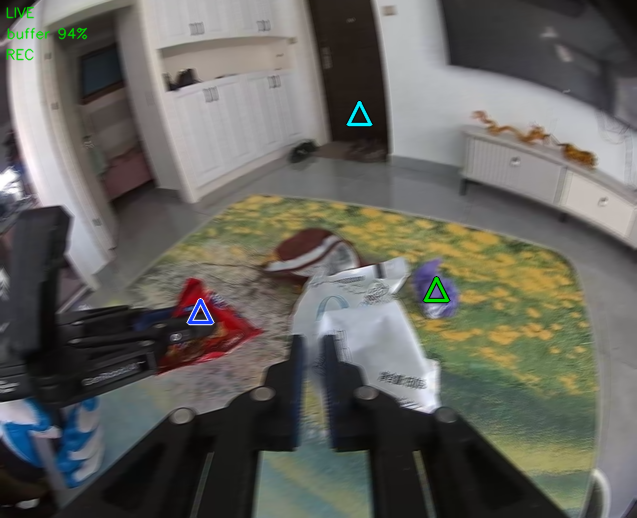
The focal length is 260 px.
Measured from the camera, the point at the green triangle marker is 20 centimeters away.
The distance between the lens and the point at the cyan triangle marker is 235 centimeters.
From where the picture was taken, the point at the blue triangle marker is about 17 centimeters away.
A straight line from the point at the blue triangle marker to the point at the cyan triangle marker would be 271 centimeters long.
